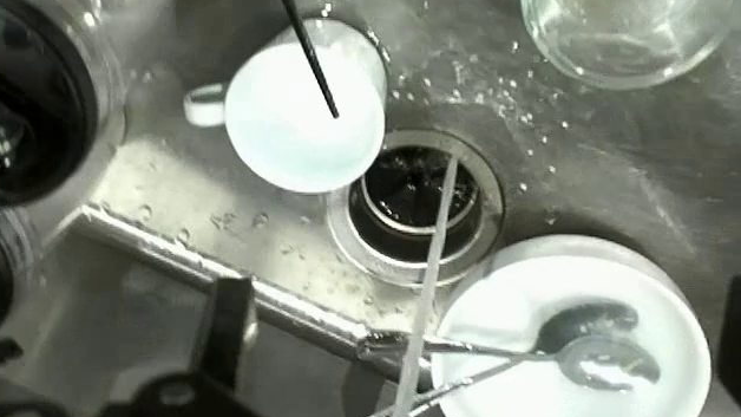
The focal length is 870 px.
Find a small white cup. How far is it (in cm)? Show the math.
Location: (308, 149)
Edge pixels: (260, 50), (346, 184)
Size in pixels = √((346 - 260)² + (184 - 50)²) = 159 px
Real size ≈ 8.8 cm
Distance = focal length · real size / size in pixels = 870 · 8.8 / 159 = 48.2 cm
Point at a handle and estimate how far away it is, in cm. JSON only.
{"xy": [203, 98], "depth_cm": 49.0}
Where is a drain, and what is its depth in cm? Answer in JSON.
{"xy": [381, 214], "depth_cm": 59.5}
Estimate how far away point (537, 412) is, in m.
0.562
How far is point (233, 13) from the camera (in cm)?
52.2
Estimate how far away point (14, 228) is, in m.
0.404
